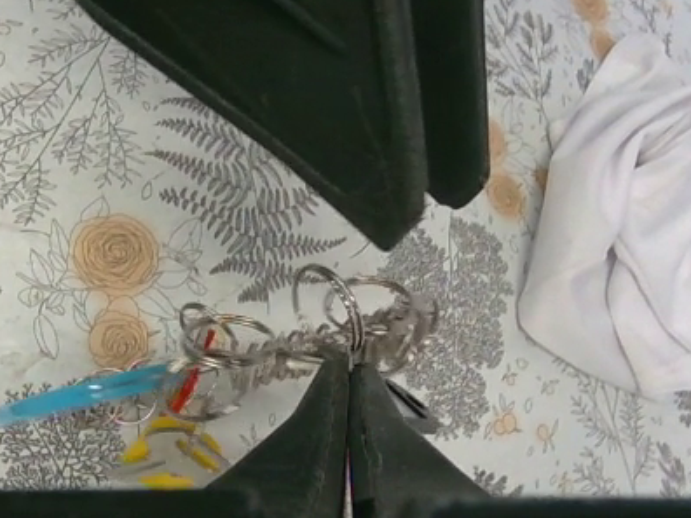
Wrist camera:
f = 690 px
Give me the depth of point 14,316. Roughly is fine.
Roughly 11 inches.
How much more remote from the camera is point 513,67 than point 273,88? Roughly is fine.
Something like 13 inches.
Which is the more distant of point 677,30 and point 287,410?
Point 677,30 sits farther back.
